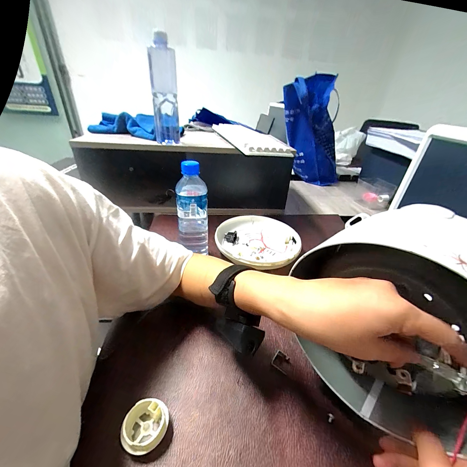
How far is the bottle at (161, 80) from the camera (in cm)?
55.9
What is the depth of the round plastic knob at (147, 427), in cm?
24.5
